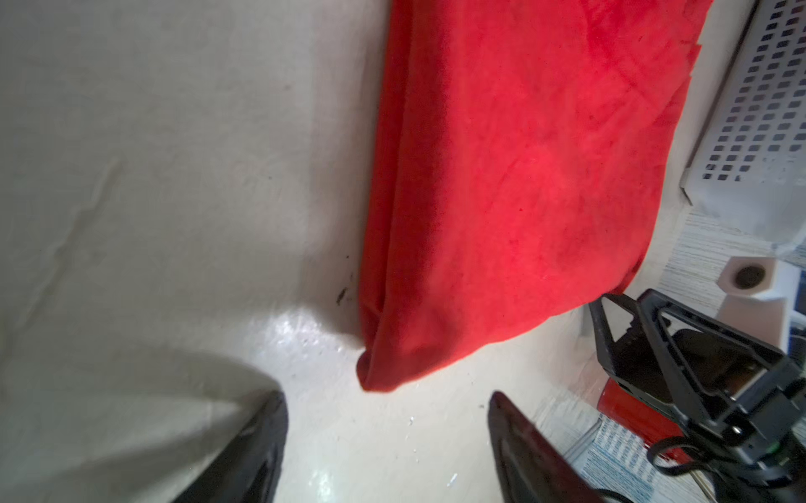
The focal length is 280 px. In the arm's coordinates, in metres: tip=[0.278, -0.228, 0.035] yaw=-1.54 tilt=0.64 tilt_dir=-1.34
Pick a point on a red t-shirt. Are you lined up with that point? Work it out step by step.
Red t-shirt: pixel (523, 175)
Spot straight below the gripper: (352, 365)
Offset right in the picture ≈ 0.066 m
Offset up in the picture ≈ 0.067 m
Picture right, in the arm's axes = (cos(yaw), sin(yaw)) = (cos(-1.54), sin(-1.54)) = (0.031, -1.000)
Picture up, in the arm's axes = (-sin(yaw), cos(yaw)) = (1.000, 0.031)
Move = offset right · picture right + offset up · picture up = 0.066 · (0.031, -1.000) + 0.067 · (1.000, 0.031) = (0.069, -0.064) m
Goal = tip + move = (0.278, -0.228) + (0.069, -0.064) = (0.347, -0.292) m
Distance to move = √(0.069² + (-0.064)²) = 0.094 m
Lined up (within 0.02 m)? 0.094 ≥ 0.02, so no
